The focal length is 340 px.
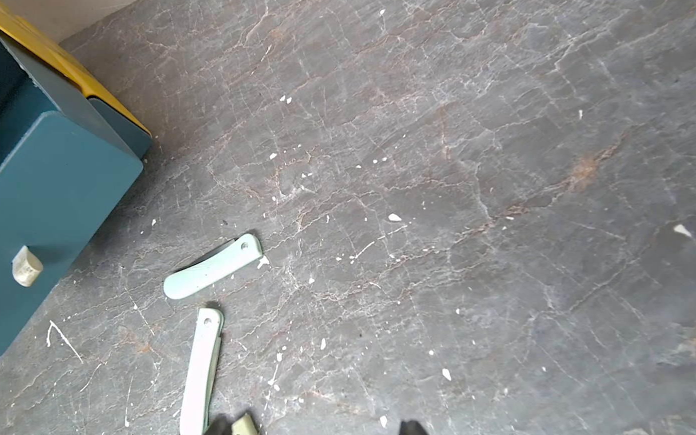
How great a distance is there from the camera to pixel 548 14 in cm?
26.7

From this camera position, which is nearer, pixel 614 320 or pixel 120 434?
pixel 614 320

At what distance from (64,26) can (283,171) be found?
42.0 centimetres

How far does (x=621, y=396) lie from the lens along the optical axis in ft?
0.63

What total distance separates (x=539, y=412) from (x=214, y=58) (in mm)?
392

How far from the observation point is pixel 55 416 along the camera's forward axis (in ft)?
0.93

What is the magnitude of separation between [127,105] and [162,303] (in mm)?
227

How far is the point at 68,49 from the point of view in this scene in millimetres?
441

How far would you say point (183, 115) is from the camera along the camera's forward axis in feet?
1.12

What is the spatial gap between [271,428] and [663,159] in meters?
0.30

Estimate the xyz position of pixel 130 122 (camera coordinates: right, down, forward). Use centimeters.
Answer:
(-21.2, -8.5, 31.4)

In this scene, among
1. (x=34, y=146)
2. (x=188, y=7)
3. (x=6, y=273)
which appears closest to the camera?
(x=34, y=146)

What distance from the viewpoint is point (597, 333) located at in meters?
0.20

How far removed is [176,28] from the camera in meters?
0.38

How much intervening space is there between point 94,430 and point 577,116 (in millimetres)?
445

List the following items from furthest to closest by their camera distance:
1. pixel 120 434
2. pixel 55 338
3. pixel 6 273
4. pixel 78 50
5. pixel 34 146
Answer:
pixel 78 50
pixel 55 338
pixel 120 434
pixel 6 273
pixel 34 146

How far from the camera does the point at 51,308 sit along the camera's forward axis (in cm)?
32.1

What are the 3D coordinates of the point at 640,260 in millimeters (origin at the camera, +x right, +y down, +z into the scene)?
(167, 24, 208)

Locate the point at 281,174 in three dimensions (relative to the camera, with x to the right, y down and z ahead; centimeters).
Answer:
(-5.9, -3.4, 29.0)

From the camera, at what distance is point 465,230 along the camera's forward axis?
0.778 feet

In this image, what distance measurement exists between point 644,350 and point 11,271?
382 mm

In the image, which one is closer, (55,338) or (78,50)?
(55,338)

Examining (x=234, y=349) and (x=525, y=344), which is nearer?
(x=525, y=344)
